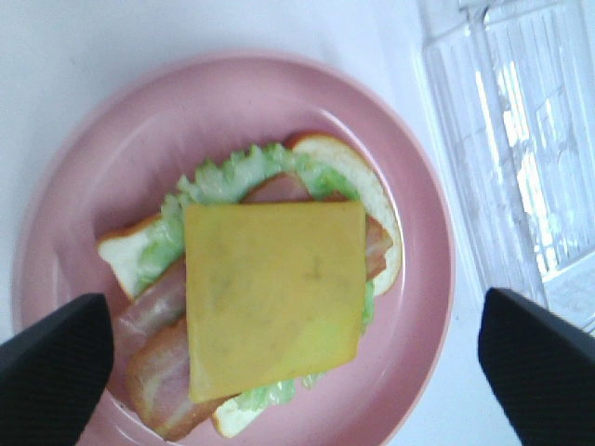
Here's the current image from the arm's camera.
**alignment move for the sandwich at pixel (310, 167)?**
Right by 0.9 cm and up by 1.1 cm

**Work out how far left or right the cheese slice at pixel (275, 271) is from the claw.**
Left by 0.8 cm

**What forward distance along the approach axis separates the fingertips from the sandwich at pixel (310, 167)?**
~10.7 cm

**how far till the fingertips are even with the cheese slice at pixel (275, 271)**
~7.9 cm

